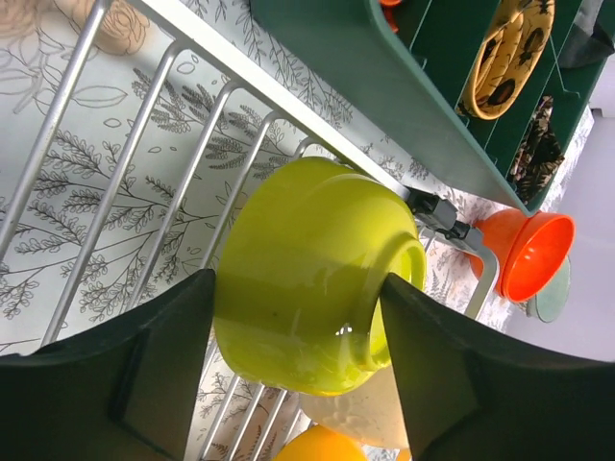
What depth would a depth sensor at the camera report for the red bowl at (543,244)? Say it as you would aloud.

eighteen inches

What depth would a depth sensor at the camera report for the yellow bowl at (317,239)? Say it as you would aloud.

five inches

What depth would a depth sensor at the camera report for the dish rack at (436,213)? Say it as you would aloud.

eight inches

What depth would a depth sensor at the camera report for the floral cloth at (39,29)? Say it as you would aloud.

five inches

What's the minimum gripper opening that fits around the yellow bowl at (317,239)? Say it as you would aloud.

two inches

